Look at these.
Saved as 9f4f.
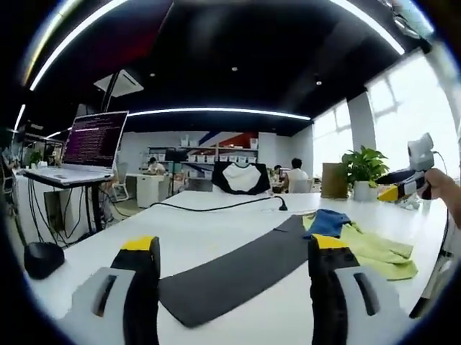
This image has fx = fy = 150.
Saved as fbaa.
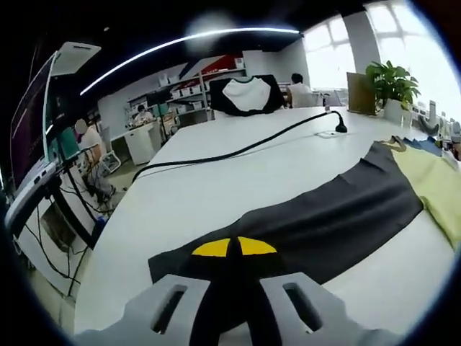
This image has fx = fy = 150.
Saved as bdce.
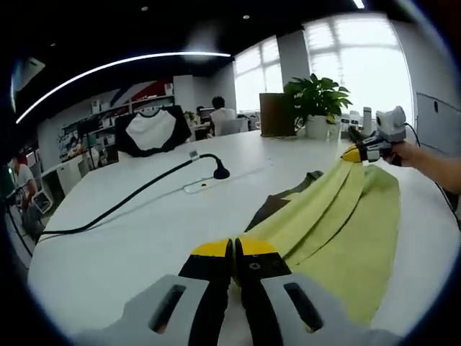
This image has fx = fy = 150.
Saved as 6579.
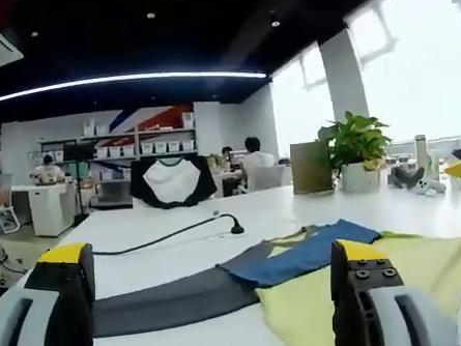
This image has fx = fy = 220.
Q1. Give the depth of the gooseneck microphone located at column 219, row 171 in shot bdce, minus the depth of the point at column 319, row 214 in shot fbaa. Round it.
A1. 0.2 metres

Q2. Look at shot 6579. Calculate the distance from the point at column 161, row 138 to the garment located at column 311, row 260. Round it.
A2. 5.1 metres

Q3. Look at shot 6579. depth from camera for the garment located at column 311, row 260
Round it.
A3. 0.4 metres

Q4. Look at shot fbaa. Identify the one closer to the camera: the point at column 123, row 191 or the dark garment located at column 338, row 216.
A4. the dark garment located at column 338, row 216

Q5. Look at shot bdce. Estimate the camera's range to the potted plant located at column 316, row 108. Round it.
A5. 0.7 metres

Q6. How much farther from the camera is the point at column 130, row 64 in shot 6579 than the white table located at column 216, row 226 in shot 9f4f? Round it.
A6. 2.7 metres

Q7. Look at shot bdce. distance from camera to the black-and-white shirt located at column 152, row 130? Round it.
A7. 0.8 metres

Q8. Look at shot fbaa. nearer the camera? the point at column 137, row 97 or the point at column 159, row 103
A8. the point at column 159, row 103

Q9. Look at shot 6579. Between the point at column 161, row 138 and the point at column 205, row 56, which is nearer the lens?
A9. the point at column 205, row 56

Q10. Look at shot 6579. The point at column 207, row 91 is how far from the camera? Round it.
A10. 5.1 metres

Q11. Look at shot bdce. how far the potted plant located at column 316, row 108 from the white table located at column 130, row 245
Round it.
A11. 0.9 metres

